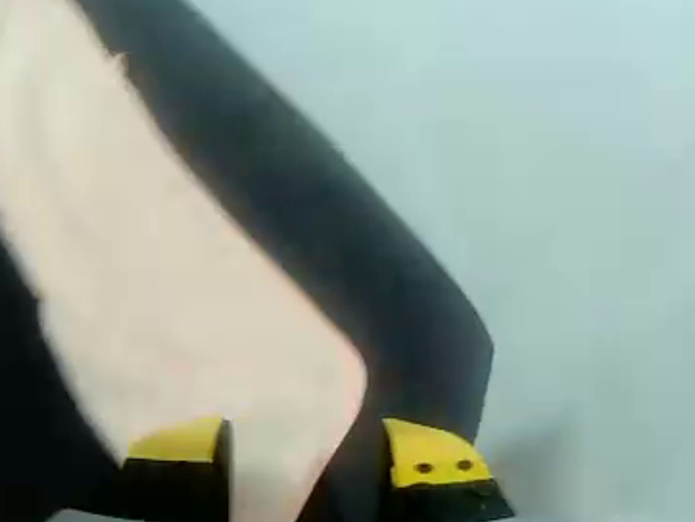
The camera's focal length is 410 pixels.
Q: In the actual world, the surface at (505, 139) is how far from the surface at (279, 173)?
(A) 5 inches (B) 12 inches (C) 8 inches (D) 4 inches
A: B
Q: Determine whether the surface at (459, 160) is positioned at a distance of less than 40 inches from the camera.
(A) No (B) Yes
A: B
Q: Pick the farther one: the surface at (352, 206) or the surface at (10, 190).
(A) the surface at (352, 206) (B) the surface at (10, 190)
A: A
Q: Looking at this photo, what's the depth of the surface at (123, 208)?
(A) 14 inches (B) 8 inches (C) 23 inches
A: B
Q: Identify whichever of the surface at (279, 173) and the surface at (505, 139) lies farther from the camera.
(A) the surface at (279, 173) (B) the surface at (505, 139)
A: B
